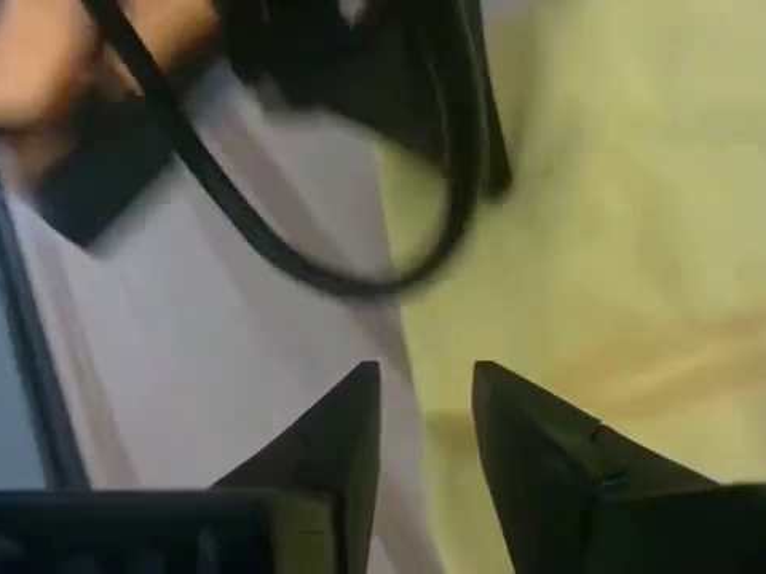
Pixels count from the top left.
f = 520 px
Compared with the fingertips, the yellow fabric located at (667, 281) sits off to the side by 7.1 centimetres right.
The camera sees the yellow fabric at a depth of 14.5 centimetres.
